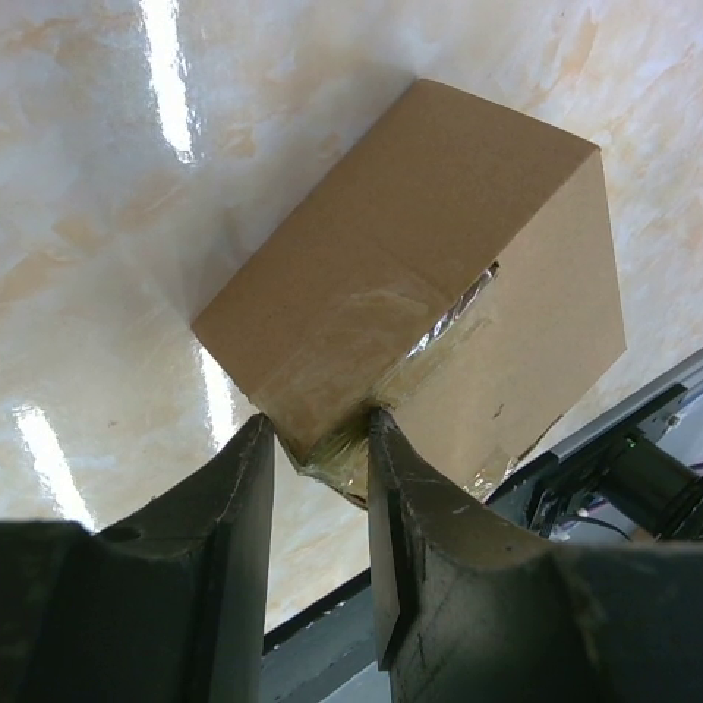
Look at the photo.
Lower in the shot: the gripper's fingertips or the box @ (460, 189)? In the shot, the gripper's fingertips appear lower than the box @ (460, 189).
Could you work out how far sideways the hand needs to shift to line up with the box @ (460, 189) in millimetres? It comes to 35mm to the right.
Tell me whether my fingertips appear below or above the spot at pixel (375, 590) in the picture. In the picture, the fingertips are above the spot at pixel (375, 590).
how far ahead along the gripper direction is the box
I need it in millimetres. It's 40mm.
